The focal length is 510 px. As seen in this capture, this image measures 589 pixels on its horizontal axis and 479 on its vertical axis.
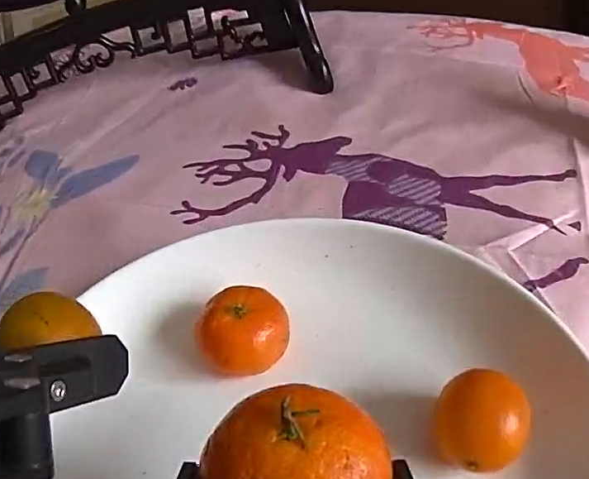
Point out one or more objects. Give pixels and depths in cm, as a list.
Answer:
- stem (292,423): 9.6 cm
- dark carved wooden stand (107,47): 41.4 cm

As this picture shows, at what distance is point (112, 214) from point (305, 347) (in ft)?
0.53

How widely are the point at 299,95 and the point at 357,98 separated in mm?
45

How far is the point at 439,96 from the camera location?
370 millimetres

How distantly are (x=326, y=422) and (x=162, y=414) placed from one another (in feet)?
0.41

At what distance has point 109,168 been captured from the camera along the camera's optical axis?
1.136 feet

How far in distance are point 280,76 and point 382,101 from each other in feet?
0.32

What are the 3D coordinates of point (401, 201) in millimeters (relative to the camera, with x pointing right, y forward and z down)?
(59, 279, -22)

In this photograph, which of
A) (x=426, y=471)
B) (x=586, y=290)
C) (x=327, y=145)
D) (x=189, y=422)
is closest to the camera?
(x=426, y=471)

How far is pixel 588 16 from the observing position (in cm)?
82.7

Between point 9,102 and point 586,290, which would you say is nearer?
point 586,290

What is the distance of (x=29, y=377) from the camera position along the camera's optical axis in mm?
80

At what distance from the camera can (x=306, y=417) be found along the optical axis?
0.320ft

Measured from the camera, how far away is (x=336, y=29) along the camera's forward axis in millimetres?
491

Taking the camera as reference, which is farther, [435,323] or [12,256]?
[12,256]

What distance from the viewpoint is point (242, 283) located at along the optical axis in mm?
227

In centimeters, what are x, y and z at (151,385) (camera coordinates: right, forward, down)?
(-6.2, 20.7, 6.1)

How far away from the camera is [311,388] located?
4.19 inches
